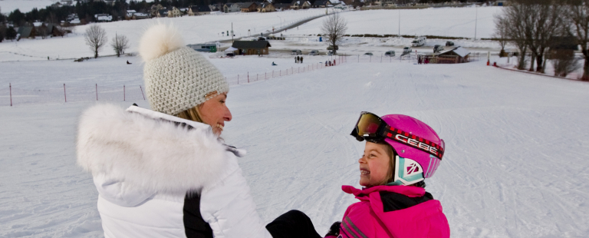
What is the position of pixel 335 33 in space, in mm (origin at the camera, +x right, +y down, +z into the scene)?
(5923, -12514, 64008)

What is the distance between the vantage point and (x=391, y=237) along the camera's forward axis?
228 cm

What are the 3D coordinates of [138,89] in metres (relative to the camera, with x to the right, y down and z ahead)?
(-9.20, -1.73, 25.26)

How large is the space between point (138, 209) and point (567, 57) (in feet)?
127

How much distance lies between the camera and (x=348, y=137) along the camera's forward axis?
10386mm

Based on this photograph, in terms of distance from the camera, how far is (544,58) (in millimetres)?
39597

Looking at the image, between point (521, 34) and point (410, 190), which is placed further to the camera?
point (521, 34)

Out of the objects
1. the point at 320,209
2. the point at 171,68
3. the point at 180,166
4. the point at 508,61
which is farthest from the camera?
the point at 508,61

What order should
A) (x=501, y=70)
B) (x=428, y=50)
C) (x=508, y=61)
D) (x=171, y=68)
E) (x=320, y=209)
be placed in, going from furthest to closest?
(x=428, y=50) > (x=508, y=61) > (x=501, y=70) > (x=320, y=209) > (x=171, y=68)

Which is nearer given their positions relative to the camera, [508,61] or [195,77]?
[195,77]

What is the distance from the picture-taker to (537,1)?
1475 inches

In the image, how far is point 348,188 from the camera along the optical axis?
252 cm

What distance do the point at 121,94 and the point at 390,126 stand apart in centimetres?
2277

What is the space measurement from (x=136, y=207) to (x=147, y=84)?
22.6 inches

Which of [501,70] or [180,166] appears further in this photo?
[501,70]

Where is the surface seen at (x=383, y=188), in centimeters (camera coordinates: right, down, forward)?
(47, 37, 235)

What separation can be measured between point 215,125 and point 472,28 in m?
83.5

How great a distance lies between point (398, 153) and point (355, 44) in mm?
72564

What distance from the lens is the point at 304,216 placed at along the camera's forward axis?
265 cm

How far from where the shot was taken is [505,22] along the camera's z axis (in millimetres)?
41813

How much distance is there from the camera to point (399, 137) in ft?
8.11

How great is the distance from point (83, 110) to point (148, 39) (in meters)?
0.43

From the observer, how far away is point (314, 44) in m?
73.4
